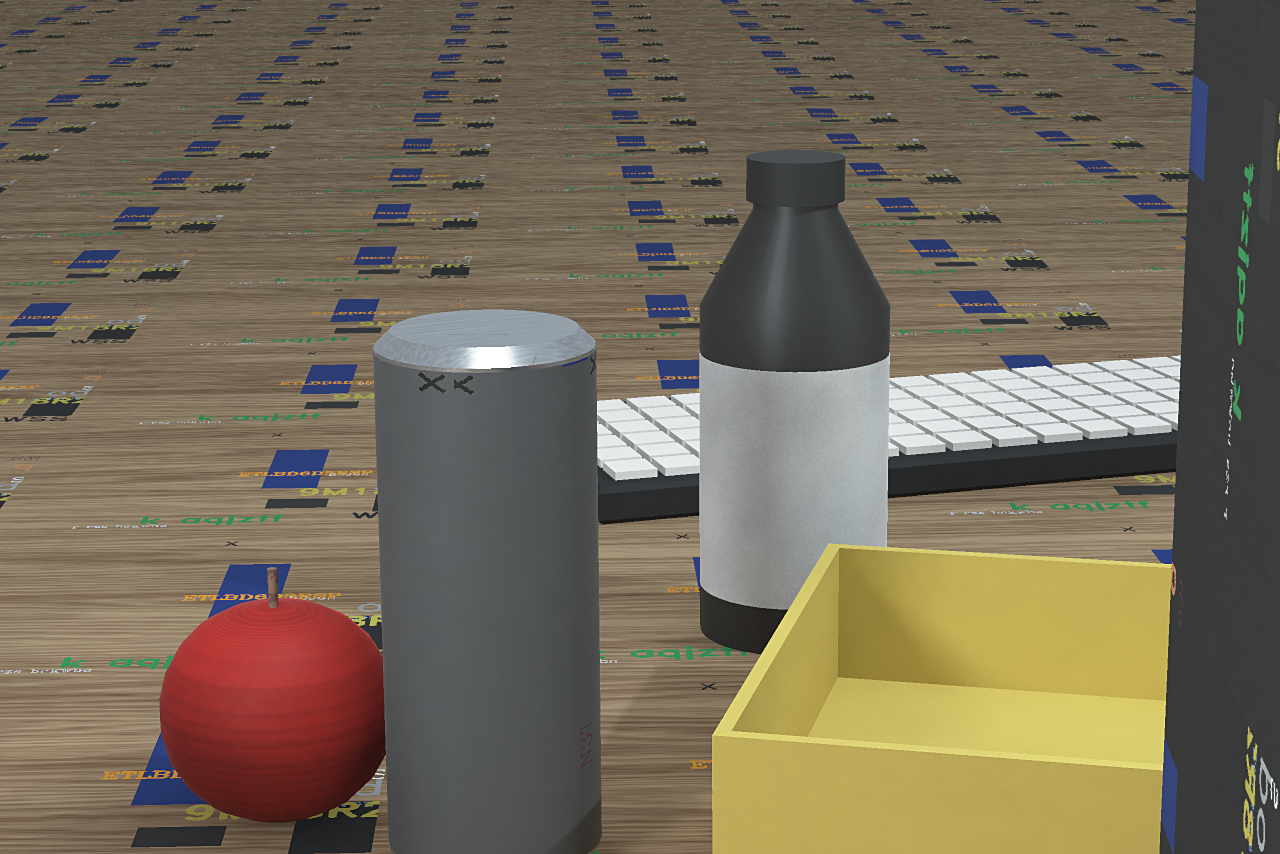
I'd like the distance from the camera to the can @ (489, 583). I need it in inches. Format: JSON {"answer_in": 24.0}
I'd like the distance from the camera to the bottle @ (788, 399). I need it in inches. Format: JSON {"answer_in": 30.8}
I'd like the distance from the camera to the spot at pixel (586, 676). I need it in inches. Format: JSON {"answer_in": 24.9}
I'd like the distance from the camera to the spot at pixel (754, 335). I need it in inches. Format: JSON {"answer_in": 30.7}
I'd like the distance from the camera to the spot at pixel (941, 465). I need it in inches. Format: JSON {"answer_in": 38.5}
